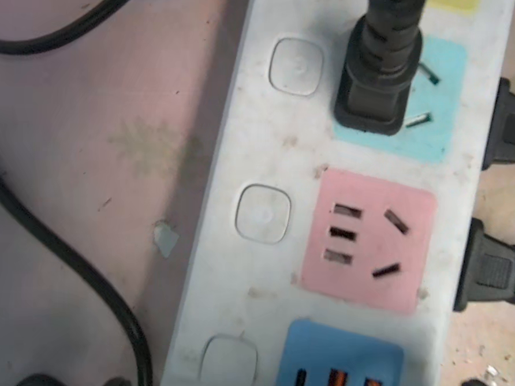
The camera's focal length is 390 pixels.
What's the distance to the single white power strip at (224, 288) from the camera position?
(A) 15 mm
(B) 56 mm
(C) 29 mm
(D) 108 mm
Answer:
D
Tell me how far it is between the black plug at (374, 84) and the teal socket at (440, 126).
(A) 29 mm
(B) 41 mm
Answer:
A
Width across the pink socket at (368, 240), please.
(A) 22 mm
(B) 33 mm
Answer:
B
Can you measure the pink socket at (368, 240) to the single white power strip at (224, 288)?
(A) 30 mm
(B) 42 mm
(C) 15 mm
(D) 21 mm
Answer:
B
